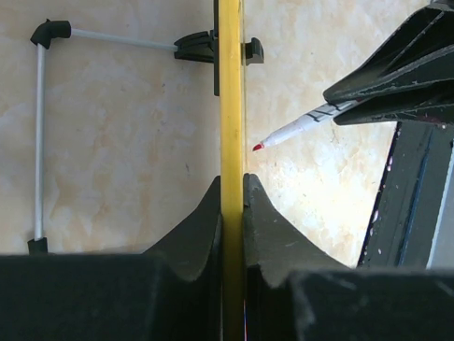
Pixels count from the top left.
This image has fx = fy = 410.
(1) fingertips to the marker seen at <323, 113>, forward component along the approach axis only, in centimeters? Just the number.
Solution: 8.8
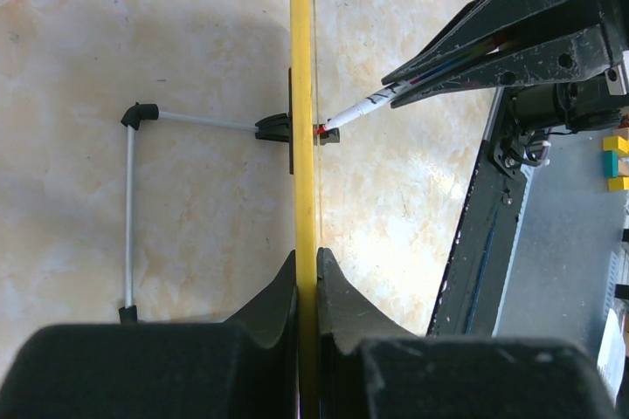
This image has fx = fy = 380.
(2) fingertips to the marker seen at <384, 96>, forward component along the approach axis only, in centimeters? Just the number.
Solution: 14.2
